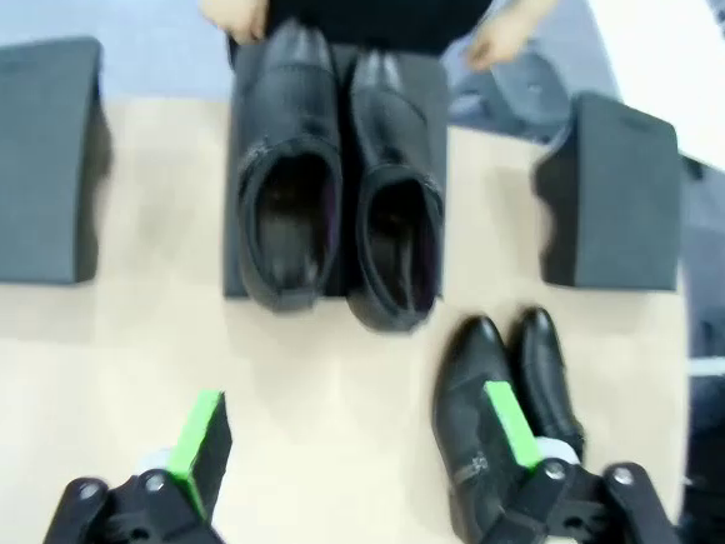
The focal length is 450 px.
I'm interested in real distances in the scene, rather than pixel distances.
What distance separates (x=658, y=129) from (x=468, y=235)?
1.057ft

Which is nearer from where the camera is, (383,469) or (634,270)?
(383,469)

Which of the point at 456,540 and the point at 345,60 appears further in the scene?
the point at 456,540

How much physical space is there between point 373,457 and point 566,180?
389mm

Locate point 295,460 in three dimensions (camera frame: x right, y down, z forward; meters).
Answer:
(-0.067, 0.191, 0.429)

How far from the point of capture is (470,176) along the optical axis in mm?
543

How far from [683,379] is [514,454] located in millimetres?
707

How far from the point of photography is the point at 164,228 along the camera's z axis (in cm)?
44.2

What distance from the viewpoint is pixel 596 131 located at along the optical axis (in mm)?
481

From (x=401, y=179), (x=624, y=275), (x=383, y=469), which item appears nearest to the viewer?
(x=401, y=179)

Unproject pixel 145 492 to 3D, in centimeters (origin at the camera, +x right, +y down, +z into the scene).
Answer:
(-4.7, 4.8, 8.3)

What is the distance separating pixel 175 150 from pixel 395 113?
10.03 inches

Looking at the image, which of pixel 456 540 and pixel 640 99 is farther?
pixel 640 99

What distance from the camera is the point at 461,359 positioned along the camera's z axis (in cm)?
46.3

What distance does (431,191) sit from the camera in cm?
33.0

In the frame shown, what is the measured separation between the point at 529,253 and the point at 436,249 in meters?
0.265

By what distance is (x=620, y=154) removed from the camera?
49.2 cm

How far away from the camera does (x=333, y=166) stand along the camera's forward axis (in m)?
0.308

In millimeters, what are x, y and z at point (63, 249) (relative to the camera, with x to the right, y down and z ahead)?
(-271, -20, 348)

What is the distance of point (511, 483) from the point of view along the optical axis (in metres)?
0.098

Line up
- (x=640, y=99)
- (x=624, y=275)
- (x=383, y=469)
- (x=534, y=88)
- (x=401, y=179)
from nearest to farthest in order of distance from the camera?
1. (x=401, y=179)
2. (x=383, y=469)
3. (x=624, y=275)
4. (x=640, y=99)
5. (x=534, y=88)

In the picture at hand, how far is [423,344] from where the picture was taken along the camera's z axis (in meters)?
0.487

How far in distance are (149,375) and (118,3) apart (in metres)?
1.609
